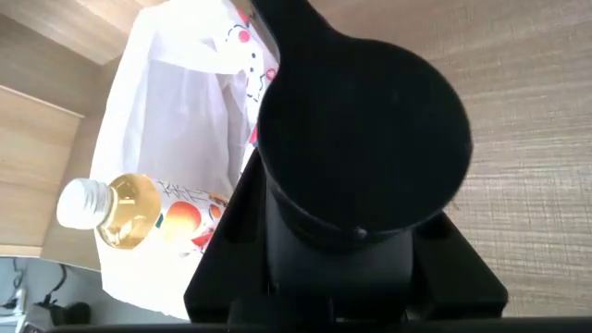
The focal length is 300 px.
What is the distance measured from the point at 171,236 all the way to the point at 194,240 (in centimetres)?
2.6

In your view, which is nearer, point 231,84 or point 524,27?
point 524,27

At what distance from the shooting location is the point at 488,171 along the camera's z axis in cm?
23.7

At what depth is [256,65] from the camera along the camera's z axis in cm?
27.3

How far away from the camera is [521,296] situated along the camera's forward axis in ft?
0.668

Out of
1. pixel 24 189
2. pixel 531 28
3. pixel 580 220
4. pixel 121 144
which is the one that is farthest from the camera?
pixel 24 189

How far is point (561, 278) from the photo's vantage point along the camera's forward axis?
19.6 cm

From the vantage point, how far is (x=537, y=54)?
24.6cm

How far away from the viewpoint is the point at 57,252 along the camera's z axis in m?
0.608

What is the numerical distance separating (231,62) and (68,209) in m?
0.227

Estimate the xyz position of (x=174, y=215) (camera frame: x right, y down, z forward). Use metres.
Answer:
(-0.113, 0.047, 0.278)

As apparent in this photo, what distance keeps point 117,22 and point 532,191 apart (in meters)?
0.722

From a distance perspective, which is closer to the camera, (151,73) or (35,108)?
(151,73)

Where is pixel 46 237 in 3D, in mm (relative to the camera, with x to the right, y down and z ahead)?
(-552, 160, 657)

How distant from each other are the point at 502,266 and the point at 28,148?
851mm

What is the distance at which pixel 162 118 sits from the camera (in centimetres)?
38.9

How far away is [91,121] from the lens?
0.706m

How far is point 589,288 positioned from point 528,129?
0.115 metres

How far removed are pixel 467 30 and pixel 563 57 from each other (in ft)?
0.267

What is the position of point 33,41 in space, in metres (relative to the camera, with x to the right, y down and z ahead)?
(-0.564, -0.268, 0.639)

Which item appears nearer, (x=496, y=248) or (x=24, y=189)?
(x=496, y=248)

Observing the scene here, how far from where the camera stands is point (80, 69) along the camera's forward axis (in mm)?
711

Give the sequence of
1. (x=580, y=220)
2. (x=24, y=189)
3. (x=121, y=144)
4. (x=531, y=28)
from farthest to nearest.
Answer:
(x=24, y=189), (x=121, y=144), (x=531, y=28), (x=580, y=220)
